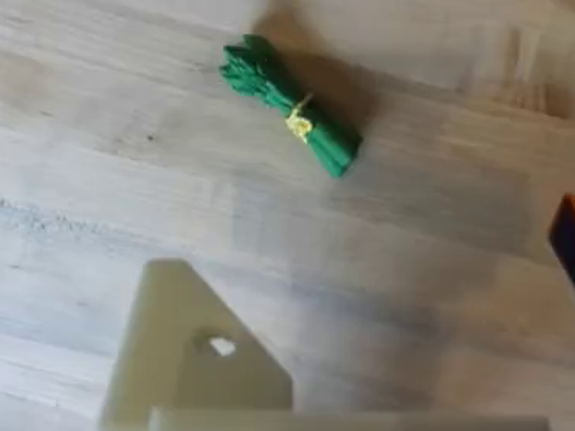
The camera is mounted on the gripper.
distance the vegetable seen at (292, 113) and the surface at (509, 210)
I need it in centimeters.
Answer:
15.4 centimeters
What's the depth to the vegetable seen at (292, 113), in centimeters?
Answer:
33.3 centimeters
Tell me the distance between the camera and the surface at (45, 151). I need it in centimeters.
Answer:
36.5 centimeters
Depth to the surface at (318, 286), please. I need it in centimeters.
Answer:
36.8 centimeters
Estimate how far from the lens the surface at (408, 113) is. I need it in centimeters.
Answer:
36.1 centimeters
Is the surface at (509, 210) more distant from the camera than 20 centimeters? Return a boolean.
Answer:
true
